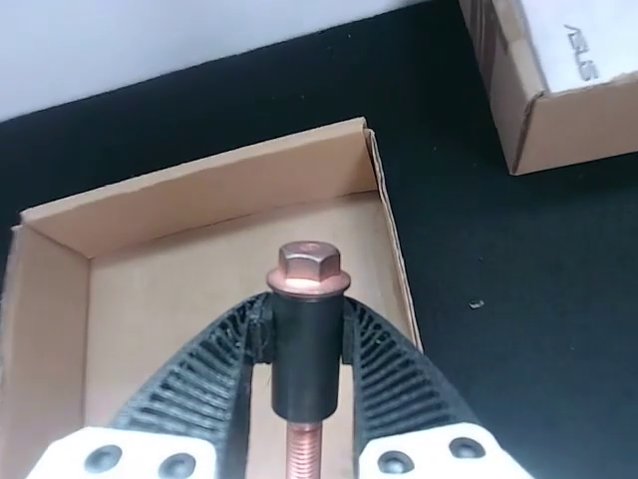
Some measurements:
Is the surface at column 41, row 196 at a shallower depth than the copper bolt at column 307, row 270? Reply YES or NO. NO
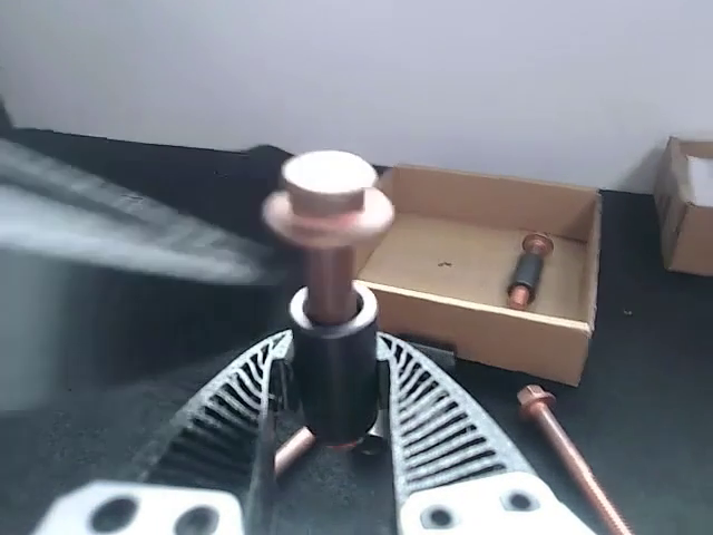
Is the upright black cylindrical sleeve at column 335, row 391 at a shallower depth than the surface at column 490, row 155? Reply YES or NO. YES
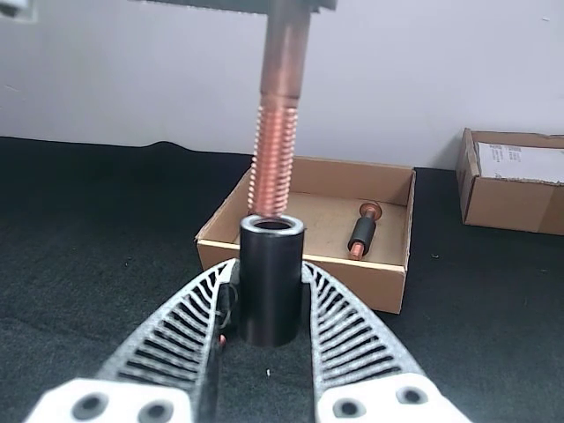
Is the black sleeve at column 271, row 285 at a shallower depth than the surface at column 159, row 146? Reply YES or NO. YES
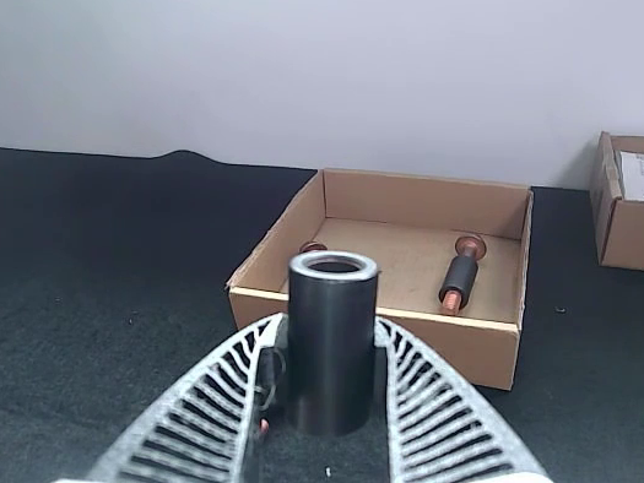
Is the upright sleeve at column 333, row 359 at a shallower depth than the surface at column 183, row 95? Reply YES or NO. YES
